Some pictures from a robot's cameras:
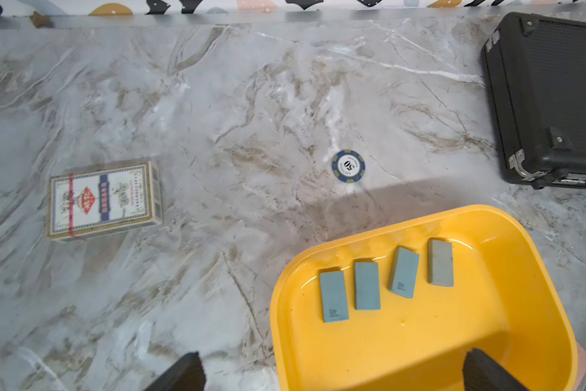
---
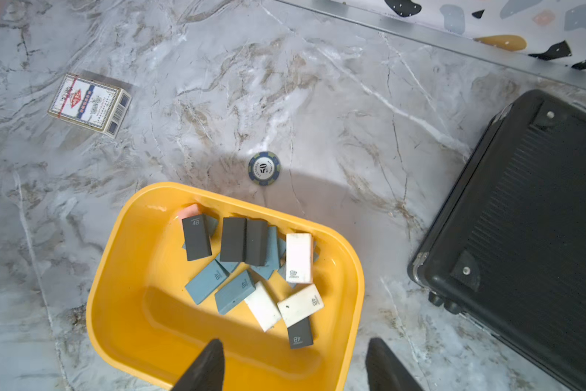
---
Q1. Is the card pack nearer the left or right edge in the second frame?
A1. left

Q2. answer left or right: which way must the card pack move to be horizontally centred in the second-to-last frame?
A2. right

